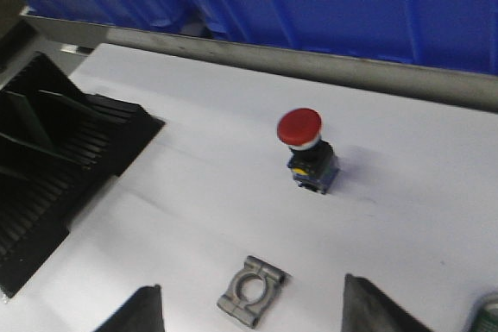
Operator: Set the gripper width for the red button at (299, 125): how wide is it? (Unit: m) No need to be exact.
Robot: It measures about 0.04 m.
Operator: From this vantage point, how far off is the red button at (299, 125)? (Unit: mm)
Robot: Somewhere near 347 mm.
